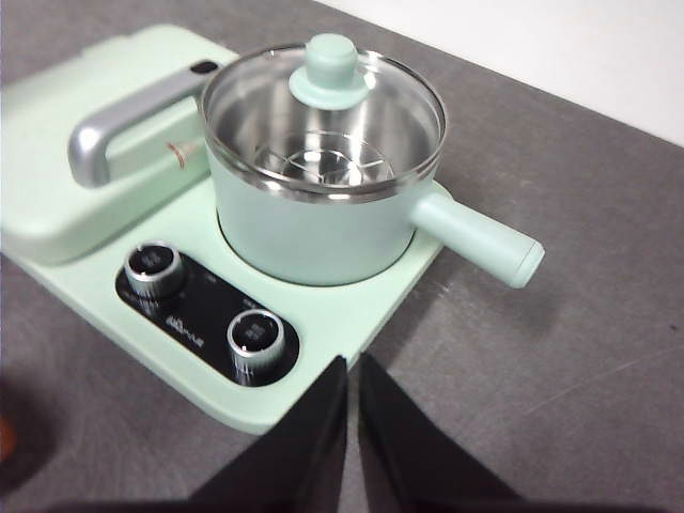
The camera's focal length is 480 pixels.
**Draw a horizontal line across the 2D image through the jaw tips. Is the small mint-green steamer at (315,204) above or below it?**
above

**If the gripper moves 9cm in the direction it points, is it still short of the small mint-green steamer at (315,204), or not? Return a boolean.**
true

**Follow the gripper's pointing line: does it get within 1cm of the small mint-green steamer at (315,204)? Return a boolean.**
false

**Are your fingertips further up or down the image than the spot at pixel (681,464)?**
up

